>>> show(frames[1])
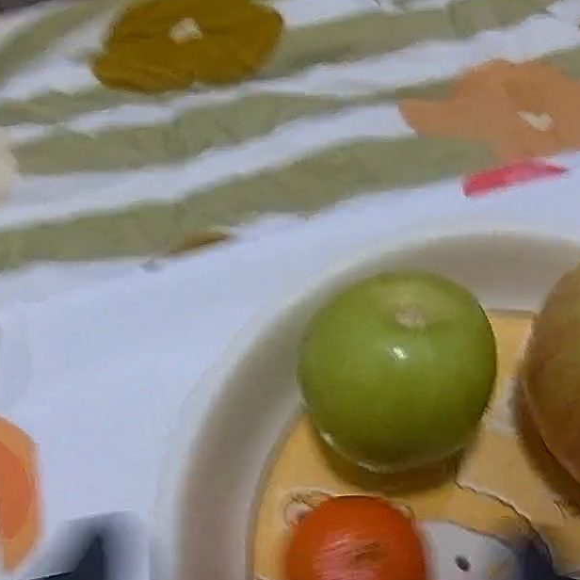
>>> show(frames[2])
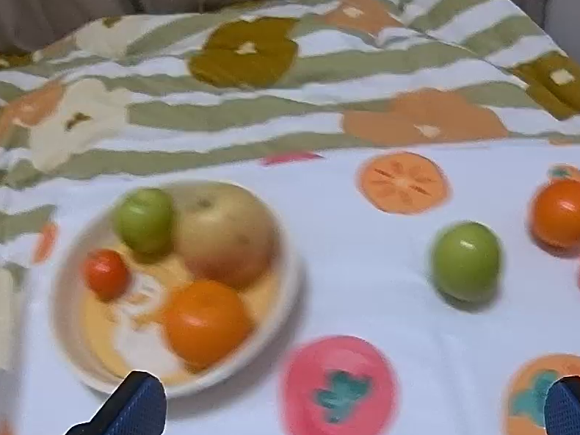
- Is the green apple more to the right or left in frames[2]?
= right
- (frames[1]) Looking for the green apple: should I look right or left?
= right
